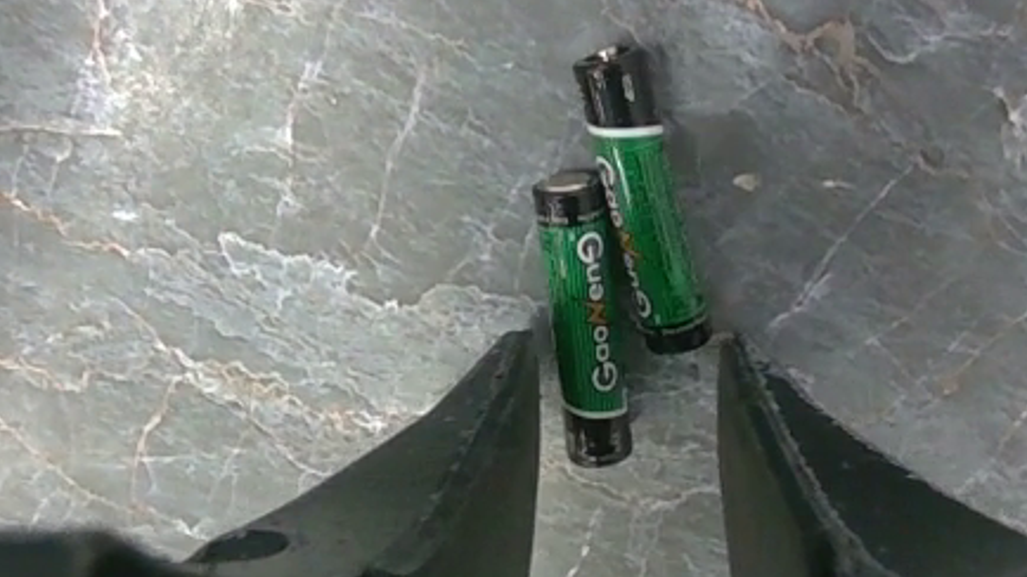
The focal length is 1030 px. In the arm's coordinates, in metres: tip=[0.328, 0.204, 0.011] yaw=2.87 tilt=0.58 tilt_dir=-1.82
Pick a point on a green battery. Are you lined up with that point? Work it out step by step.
Green battery: pixel (611, 76)
Where the gripper would land: (627, 349)
Gap right in the picture ~ -0.002 m
Gap up in the picture ~ 0.040 m
Picture right, in the arm's axes = (cos(yaw), sin(yaw)) = (cos(2.87), sin(2.87)) = (-0.963, 0.268)
Picture up, in the arm's axes = (-sin(yaw), cos(yaw)) = (-0.268, -0.963)
Move = gap right * picture right + gap up * picture up = -0.002 * (-0.963, 0.268) + 0.040 * (-0.268, -0.963) = (-0.009, -0.039) m
Goal = tip + move = (0.328, 0.204) + (-0.009, -0.039) = (0.319, 0.165) m
Length of the move = sqrt((-0.009)**2 + (-0.039)**2) = 0.040 m
Lined up (within 0.02 m)? 0.040 >= 0.02, so no
